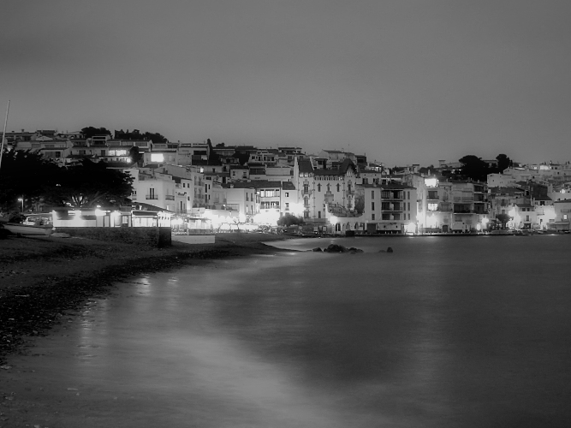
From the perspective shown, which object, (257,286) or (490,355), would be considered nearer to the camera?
(490,355)

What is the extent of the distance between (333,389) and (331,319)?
337 inches

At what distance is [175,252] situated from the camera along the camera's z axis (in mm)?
41288

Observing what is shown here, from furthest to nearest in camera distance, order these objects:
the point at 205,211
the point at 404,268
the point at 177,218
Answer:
1. the point at 205,211
2. the point at 177,218
3. the point at 404,268

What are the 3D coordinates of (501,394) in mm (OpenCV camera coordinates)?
(3596, 3005, 10700)

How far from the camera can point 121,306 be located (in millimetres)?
17744

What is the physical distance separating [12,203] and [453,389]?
47.9 m

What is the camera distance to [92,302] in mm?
17221

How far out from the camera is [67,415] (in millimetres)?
7642

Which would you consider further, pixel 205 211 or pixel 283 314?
pixel 205 211

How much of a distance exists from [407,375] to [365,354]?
1.89m

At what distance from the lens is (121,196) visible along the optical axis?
183ft

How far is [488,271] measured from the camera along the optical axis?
131ft

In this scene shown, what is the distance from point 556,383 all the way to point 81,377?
8.08 metres

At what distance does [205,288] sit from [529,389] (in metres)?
16.1

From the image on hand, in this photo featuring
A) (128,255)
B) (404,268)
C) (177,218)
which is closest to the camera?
(128,255)

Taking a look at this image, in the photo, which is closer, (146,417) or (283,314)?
(146,417)

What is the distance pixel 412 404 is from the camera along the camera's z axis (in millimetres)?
9986

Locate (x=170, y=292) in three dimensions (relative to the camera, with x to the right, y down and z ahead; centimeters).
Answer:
(-395, 270, 2256)

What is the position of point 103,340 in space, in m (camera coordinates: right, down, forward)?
(-3.53, 2.45, 12.72)

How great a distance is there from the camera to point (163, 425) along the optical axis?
25.9ft

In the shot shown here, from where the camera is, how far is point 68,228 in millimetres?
41832

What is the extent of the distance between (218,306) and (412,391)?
432 inches
